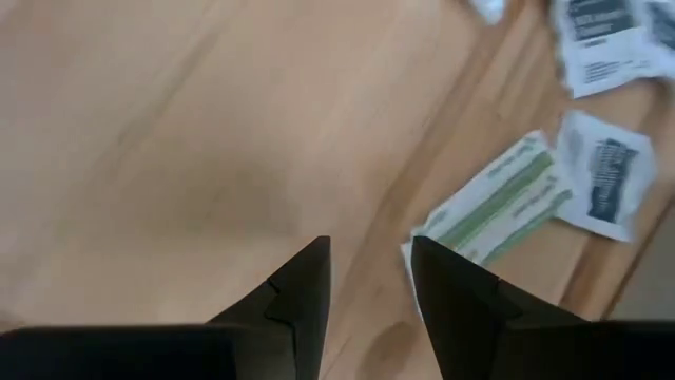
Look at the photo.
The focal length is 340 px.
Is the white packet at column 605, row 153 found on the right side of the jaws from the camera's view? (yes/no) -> yes
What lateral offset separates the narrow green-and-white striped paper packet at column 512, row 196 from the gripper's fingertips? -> 5.9 centimetres to the right
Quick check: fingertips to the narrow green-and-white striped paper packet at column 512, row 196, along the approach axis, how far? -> ~3.5 centimetres
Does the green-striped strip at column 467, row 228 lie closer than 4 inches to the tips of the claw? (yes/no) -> yes
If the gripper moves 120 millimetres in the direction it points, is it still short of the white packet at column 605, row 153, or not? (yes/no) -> no
